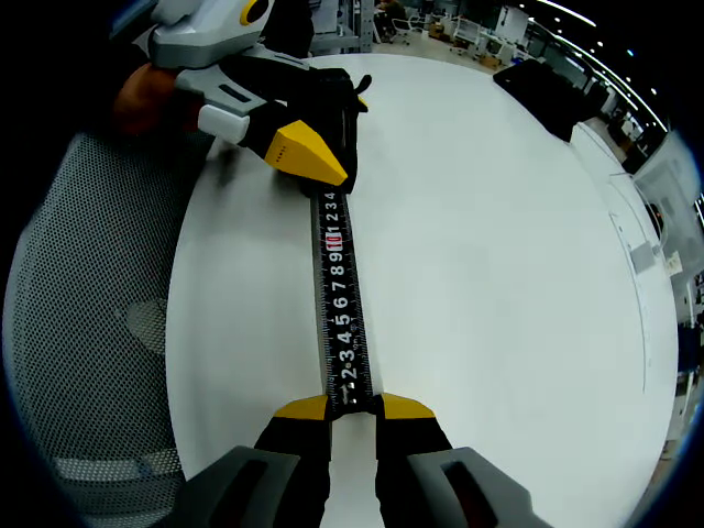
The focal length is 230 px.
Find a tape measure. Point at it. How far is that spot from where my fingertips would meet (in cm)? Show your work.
Where the fingertips would meet: at (361, 385), depth ≈ 12.5 cm
Tape measure: at (341, 319), depth ≈ 12.0 cm
Forward = object depth - fingertip depth = 12.0 - 12.5 = -0.5 cm
Right of the fingertips ≈ -1.1 cm
Down from the fingertips ≈ -4.1 cm
Straight-line distance = √(forward² + right² + down²) = √((-0.5)² + (-1.1)² + (-4.1)²) = 4.3 cm
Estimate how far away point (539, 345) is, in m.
0.13
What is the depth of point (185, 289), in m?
0.14
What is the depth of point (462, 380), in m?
0.13
